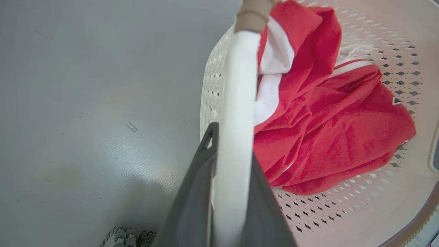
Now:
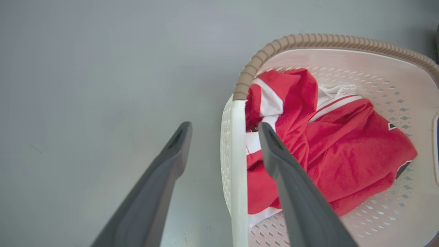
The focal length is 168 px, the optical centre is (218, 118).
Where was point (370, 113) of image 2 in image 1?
[377, 83]
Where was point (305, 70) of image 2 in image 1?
[331, 11]
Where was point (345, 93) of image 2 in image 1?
[355, 56]
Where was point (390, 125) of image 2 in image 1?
[395, 100]
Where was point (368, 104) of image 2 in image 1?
[378, 72]
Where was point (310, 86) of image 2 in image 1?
[331, 37]
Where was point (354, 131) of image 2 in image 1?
[357, 102]
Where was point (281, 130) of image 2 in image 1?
[285, 95]
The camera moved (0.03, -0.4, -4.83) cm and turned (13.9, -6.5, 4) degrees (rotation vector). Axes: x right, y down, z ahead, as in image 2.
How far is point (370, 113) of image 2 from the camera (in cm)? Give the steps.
Match in image 1: (377, 83)
Lens distortion: too large to triangulate
Estimated depth ~ 22.7 cm
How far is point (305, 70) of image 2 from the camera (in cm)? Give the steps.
Match in image 1: (331, 11)
Lens distortion: too large to triangulate
Estimated depth ~ 16.3 cm
